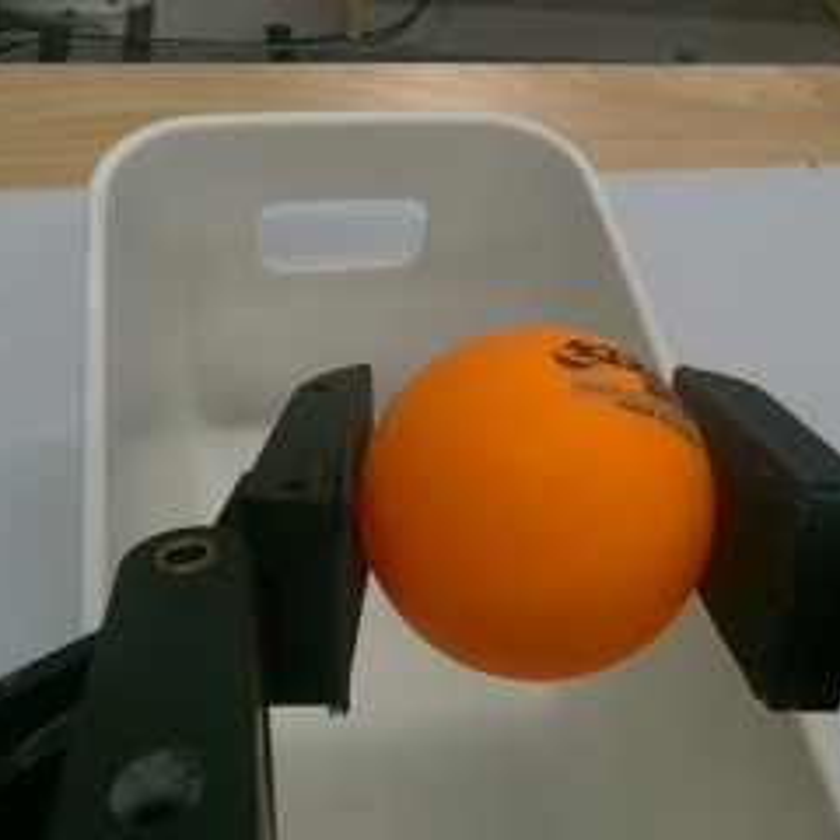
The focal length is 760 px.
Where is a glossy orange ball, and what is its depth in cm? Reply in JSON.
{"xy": [537, 495], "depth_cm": 7.9}
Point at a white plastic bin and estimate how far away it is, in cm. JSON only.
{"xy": [162, 330], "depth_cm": 17.9}
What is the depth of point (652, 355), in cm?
13.7
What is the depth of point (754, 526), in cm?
8.2
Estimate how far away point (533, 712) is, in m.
0.192
